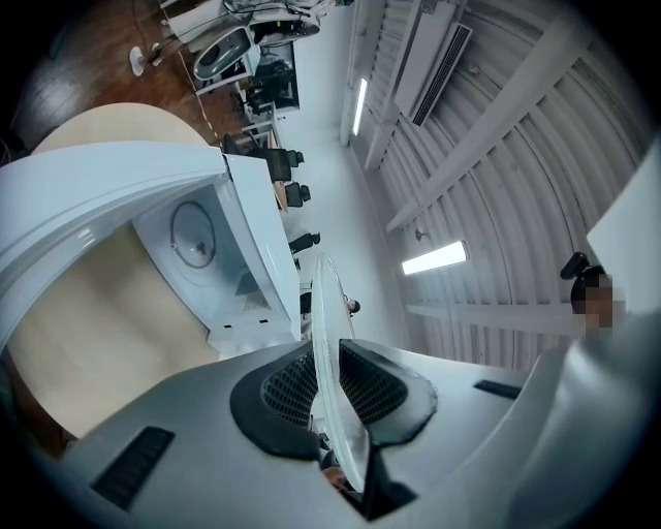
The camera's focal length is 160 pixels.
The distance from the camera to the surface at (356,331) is 292 centimetres.
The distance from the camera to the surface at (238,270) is 50 centimetres.
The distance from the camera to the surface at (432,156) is 177 centimetres.
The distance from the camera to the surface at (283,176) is 169 centimetres.
